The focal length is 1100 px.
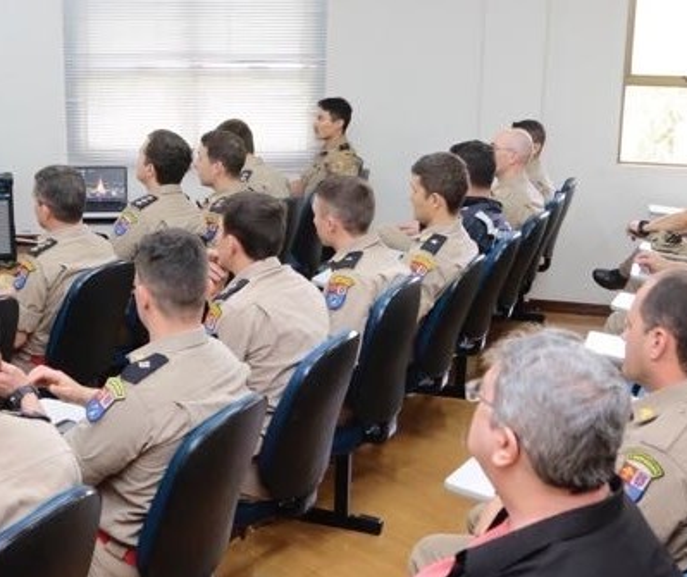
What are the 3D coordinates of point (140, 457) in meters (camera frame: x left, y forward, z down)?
(0.45, 2.45, 0.38)

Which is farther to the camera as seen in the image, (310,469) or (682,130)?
(682,130)

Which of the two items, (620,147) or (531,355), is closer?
(531,355)

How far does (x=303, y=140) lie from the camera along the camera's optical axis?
751 cm

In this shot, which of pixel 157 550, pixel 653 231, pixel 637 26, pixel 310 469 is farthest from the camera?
pixel 637 26

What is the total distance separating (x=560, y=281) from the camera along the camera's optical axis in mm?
7104

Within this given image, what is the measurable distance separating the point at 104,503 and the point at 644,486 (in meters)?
1.19

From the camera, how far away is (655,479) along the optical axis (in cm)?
213

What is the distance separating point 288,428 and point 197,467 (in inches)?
24.0

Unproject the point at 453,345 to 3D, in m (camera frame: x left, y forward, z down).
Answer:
(-0.44, 4.31, 0.23)

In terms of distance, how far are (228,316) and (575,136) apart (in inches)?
163

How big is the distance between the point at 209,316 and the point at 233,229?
0.92 feet

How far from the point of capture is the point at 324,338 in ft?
10.8

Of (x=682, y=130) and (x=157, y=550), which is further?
(x=682, y=130)

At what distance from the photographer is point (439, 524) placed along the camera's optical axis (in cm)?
377

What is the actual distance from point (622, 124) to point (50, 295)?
13.3ft

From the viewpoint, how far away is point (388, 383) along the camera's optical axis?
3595mm

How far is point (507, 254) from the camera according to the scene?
15.8 feet

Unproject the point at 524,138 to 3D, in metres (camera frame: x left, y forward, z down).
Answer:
(-0.96, 5.84, -0.79)

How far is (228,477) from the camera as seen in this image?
245cm

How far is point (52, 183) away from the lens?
162 inches

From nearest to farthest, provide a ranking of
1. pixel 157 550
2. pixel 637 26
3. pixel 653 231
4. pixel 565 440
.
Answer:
pixel 565 440 < pixel 157 550 < pixel 653 231 < pixel 637 26

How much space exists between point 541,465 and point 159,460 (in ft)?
3.94
